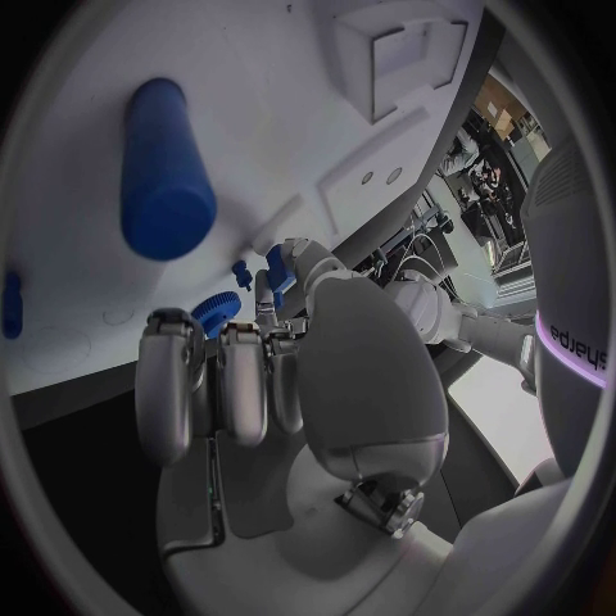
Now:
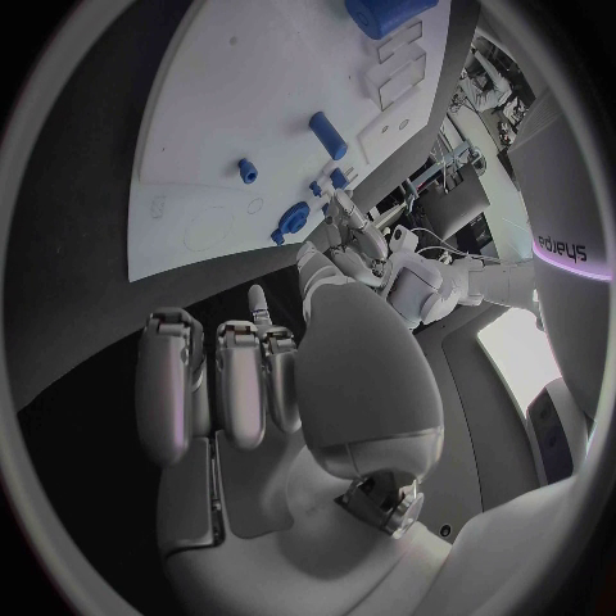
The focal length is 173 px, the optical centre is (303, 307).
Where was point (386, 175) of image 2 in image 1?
[359, 244]
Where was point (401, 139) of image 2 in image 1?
[384, 199]
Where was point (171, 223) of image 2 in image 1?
out of view
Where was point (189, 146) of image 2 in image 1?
out of view
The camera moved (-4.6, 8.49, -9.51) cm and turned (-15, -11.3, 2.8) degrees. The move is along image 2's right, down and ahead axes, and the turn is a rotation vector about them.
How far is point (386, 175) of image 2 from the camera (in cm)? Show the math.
In image 1: (359, 244)
Lens distortion: too large to triangulate
Depth by eye ≈ 39.9 cm
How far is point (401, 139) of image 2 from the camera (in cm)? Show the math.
In image 1: (384, 199)
Lens distortion: too large to triangulate
Depth by eye ≈ 23.6 cm
